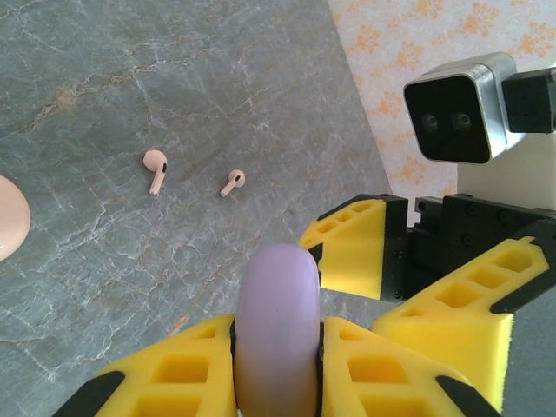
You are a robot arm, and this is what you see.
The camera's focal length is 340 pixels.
Depth check: which is nearer the camera, point (36, 257) or the grey table at pixel (174, 69)? Use a full sentence.
The nearer to the camera, of point (36, 257) and the grey table at pixel (174, 69), is point (36, 257).

Depth check: which is nearer the camera, point (22, 225) or point (183, 326)? Use a full sentence.
The nearer to the camera, of point (22, 225) and point (183, 326), is point (22, 225).

Depth check: which is nearer the camera, point (73, 364) or point (188, 234)? Use a full sentence.
The nearer to the camera, of point (73, 364) and point (188, 234), is point (73, 364).

Depth check: which is nearer the camera, point (365, 42) or point (325, 66)? Use a full sentence.
The nearer to the camera, of point (365, 42) and point (325, 66), is point (325, 66).

